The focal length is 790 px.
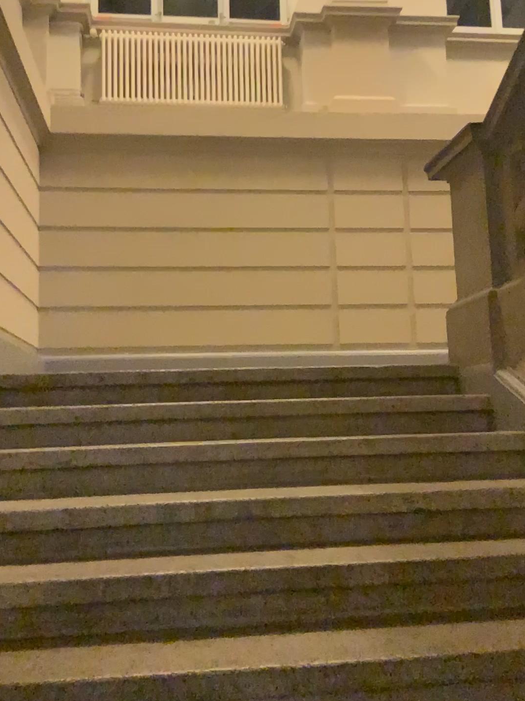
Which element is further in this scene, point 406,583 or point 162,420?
point 162,420

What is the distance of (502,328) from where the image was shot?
3.16 m

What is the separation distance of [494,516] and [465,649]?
732 millimetres

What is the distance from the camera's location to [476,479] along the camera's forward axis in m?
2.78

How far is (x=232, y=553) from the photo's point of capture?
7.26ft

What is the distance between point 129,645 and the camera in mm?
1848

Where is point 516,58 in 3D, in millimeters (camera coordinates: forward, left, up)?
(2924, -966, 1106)

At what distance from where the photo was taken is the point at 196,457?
280 cm

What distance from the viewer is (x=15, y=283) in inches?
181

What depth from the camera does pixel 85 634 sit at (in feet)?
6.29

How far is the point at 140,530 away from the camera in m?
2.35

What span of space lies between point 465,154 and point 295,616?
2.25 metres

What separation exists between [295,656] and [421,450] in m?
1.31

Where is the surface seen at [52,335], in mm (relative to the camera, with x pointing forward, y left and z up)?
(5003, 1335, 96)

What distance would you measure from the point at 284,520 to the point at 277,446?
0.53 metres

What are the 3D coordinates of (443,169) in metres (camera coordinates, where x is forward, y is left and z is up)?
(3.58, -0.83, 0.83)

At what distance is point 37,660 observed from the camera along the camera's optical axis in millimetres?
1769

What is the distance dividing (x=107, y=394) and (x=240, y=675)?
1753 mm

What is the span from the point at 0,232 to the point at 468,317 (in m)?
2.55
